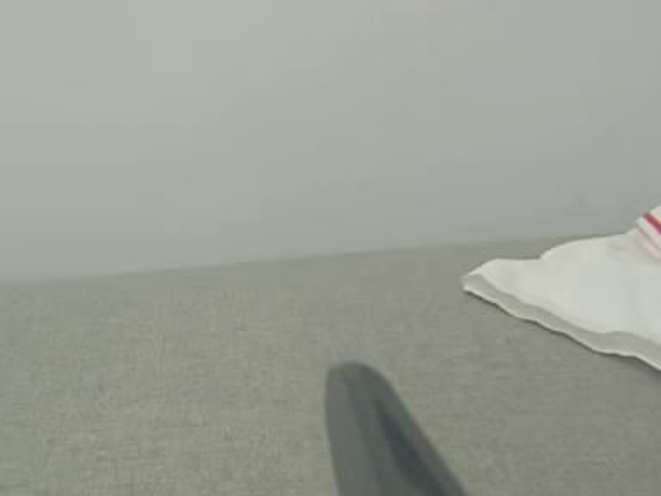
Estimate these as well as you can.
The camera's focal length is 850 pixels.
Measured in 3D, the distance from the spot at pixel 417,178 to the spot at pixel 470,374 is 355 mm.
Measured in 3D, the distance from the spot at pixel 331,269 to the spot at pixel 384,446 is 402 mm.
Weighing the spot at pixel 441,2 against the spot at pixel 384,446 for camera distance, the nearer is the spot at pixel 384,446.
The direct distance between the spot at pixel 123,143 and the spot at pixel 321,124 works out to 157 mm.
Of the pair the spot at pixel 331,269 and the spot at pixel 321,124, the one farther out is the spot at pixel 321,124.
